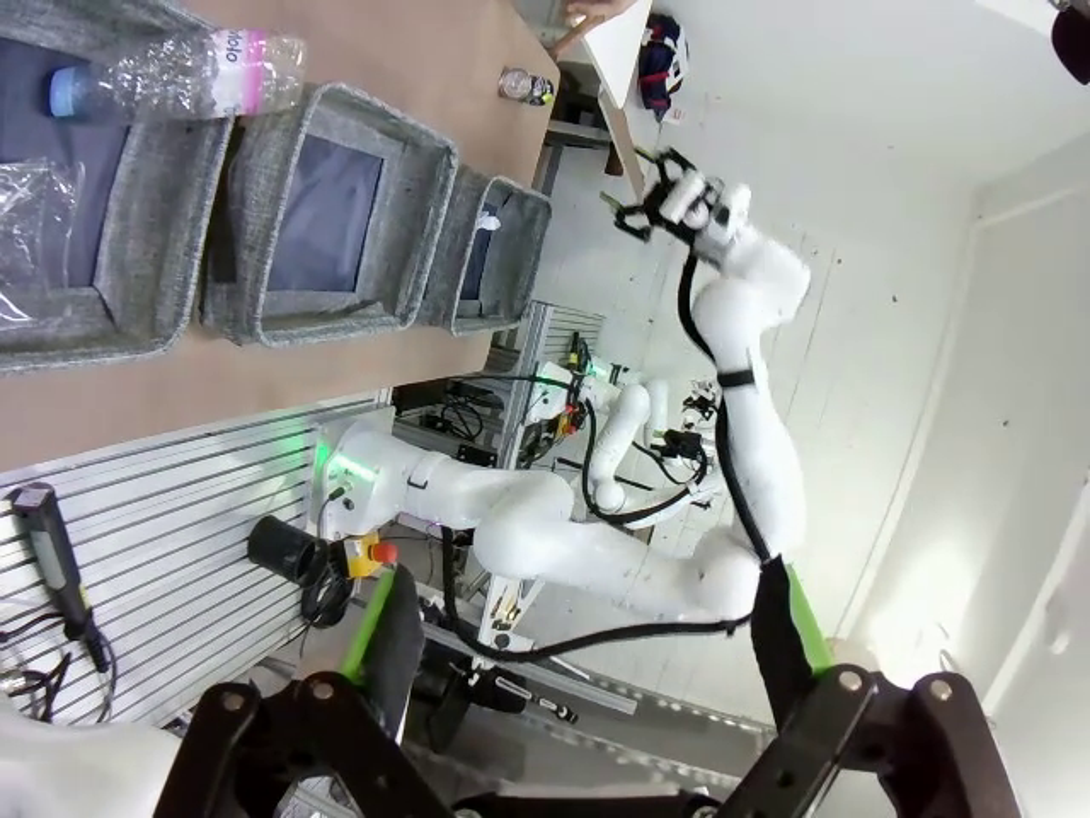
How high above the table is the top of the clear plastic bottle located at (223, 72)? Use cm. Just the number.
12.5
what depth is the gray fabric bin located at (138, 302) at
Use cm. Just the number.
37.5
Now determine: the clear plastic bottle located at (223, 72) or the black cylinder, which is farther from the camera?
black cylinder
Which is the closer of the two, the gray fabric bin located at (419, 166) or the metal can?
gray fabric bin
